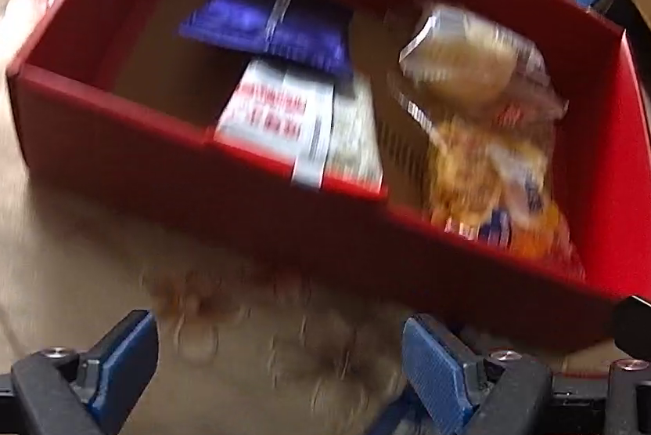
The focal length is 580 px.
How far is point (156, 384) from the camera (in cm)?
20.9
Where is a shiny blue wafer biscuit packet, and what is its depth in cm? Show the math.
Pixel: (256, 13)
Edge pixels: (207, 1), (345, 37)
Span in pixels = sqrt((345 - 207)**2 + (37 - 1)**2) = 143 px
True span ~ 6.8 cm
Distance from the camera = focal length * true span / span in pixels = 580 * 6.8 / 143 = 27.6 cm
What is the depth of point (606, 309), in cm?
21.3
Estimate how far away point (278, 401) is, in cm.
21.9
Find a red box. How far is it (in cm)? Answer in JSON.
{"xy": [112, 106], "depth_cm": 17.8}
